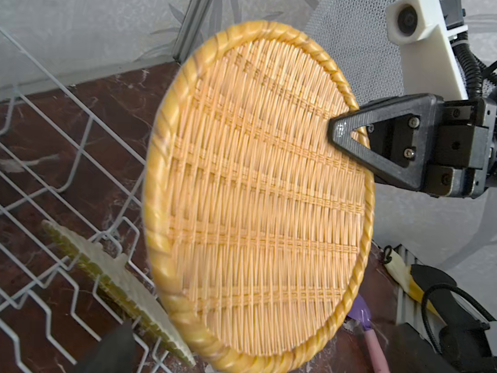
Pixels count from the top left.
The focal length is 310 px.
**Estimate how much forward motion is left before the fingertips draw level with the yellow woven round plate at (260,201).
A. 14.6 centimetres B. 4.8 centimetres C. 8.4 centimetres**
C

